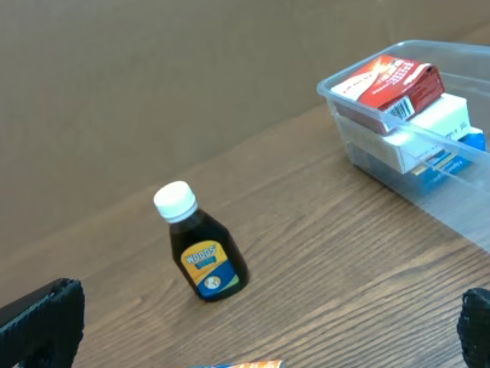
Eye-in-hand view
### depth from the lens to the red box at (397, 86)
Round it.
Around 0.35 m

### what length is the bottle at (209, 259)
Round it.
Around 0.11 m

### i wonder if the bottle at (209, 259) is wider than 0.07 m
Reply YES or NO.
NO

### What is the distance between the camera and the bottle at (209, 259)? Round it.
Around 0.33 m

